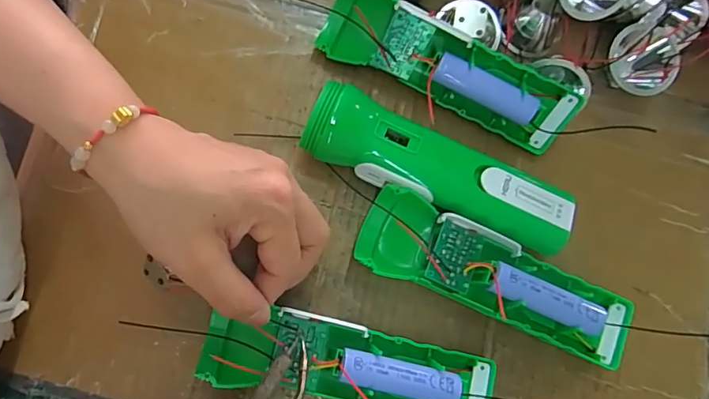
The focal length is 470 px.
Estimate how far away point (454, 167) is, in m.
0.264
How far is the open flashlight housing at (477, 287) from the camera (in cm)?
27.0
